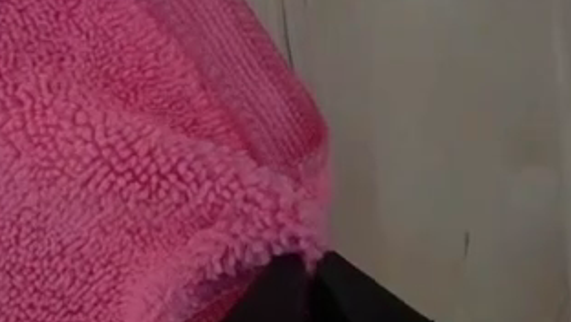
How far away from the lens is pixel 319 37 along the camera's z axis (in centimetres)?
14.7

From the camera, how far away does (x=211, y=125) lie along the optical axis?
13.0 cm

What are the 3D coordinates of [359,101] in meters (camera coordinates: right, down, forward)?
(0.018, -0.014, 0.147)

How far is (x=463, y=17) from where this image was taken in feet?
0.496

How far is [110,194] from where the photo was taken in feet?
0.409

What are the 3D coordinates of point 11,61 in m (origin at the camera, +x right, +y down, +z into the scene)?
(-0.060, -0.022, 0.128)

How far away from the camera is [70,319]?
0.412 ft

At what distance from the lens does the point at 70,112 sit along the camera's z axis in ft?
0.415

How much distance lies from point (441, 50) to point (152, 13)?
71mm

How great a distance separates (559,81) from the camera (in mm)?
152

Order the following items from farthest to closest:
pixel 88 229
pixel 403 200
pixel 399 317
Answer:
pixel 403 200 > pixel 88 229 > pixel 399 317

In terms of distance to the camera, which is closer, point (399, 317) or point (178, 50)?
point (399, 317)

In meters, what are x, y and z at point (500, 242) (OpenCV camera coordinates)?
(0.053, 0.020, 0.147)

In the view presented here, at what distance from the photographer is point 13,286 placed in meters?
0.126

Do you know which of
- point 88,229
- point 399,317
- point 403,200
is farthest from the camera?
point 403,200

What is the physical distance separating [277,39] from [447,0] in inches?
1.73

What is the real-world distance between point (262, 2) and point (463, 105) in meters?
0.056

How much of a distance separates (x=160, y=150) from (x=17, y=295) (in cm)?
4.5

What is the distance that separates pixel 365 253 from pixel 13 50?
0.093 meters

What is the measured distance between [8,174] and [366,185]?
82 millimetres

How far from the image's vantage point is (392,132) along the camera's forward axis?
147 millimetres

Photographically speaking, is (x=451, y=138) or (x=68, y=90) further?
(x=451, y=138)

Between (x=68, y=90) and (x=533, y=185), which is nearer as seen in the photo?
(x=68, y=90)
